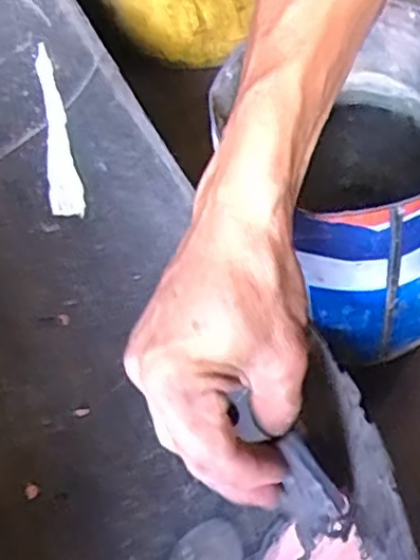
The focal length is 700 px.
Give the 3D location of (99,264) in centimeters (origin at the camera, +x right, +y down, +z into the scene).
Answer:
(-8.3, -1.4, 56.2)

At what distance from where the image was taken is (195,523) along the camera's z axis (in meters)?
0.422

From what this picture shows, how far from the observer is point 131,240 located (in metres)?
0.552

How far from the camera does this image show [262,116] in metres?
0.300

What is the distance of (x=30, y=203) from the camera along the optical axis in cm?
60.6

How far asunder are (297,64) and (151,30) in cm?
40.3

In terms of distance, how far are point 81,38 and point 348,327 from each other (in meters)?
0.325

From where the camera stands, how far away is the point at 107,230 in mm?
568

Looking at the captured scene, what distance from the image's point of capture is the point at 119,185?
567mm

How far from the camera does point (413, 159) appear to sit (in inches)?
19.49

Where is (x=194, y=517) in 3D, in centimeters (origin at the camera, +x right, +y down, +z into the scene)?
(-0.7, 13.6, 42.6)

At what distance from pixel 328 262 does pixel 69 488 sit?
0.233m

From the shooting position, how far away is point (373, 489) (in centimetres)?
30.0

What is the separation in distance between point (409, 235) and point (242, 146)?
0.120 meters

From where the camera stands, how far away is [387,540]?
0.904 feet

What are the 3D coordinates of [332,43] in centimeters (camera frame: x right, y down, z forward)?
(5.7, -11.0, 31.4)

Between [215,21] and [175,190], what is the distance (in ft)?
0.700

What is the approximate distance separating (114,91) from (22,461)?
281mm
